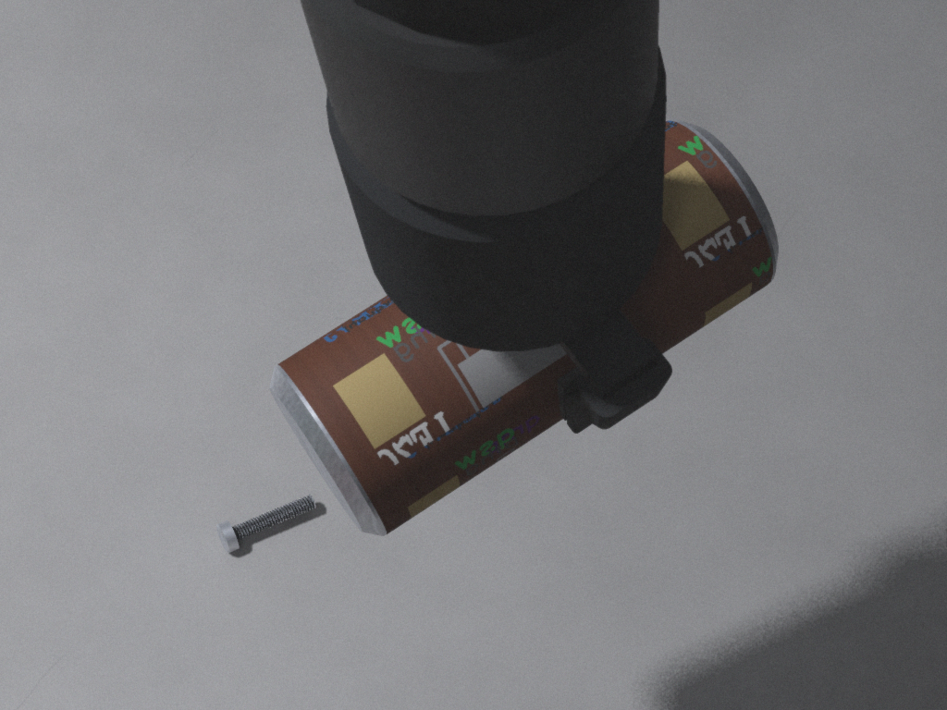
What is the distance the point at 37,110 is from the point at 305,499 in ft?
0.77

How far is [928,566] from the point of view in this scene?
648mm

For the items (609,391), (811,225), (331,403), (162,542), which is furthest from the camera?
(811,225)

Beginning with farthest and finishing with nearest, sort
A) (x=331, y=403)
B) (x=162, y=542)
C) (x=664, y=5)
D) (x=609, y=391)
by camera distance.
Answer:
1. (x=664, y=5)
2. (x=162, y=542)
3. (x=331, y=403)
4. (x=609, y=391)

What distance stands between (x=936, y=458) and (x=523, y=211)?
38.7 centimetres

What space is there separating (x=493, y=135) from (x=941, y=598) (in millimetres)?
395

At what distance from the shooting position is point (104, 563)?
629 mm

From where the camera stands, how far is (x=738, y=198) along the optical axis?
17.57 inches

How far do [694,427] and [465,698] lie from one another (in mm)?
147

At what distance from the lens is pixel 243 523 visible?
2.075 ft

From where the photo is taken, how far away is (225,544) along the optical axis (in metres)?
0.63

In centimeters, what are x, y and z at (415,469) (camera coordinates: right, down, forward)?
(-1.5, 2.9, 43.4)

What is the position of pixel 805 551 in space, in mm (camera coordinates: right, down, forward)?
(125, 74, 649)

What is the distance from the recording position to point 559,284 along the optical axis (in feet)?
1.20

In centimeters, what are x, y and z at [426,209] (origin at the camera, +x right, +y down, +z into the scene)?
(-0.9, -2.9, 34.3)

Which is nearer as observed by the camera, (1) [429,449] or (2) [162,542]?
(1) [429,449]

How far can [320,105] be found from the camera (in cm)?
76.3

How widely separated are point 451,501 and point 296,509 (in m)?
0.06

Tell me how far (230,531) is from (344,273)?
13.4 centimetres

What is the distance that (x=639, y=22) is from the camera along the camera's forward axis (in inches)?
12.02

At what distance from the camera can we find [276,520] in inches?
25.06

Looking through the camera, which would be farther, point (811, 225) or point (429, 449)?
point (811, 225)

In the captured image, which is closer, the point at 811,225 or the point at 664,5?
the point at 811,225
